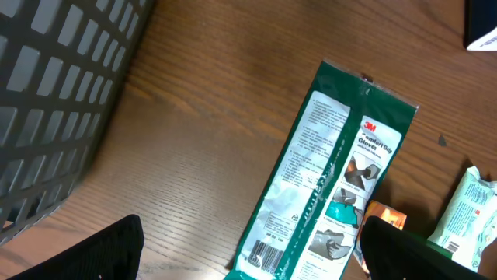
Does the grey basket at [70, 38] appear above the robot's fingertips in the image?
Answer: Yes.
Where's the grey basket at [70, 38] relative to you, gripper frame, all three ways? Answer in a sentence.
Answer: I'd say 12.0 centimetres to the left, 6.0 centimetres up and 11.0 centimetres forward.
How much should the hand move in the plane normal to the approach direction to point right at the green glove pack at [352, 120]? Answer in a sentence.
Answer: To line the gripper up with the green glove pack at [352, 120] in its own frame, it should move 12.7 centimetres to the right and 4.4 centimetres down.
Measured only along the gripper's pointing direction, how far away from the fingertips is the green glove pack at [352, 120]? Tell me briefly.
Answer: 22.0 centimetres along the approach axis.
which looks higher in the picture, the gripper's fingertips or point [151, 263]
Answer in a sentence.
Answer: The gripper's fingertips are higher in the picture.
